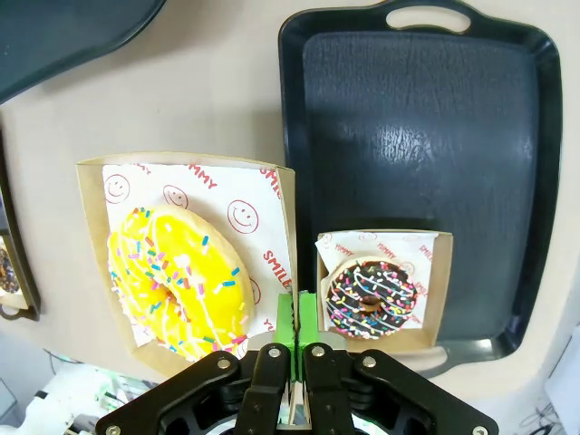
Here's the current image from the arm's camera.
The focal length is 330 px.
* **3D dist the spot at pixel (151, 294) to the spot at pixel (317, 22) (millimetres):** 266
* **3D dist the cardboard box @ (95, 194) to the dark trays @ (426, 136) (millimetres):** 285
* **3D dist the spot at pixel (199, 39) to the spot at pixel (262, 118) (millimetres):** 114
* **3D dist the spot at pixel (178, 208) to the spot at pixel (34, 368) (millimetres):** 3031
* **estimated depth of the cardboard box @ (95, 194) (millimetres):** 163
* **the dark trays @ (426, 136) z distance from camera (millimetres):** 295
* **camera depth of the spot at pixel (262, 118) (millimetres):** 321
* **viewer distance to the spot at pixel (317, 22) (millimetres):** 264
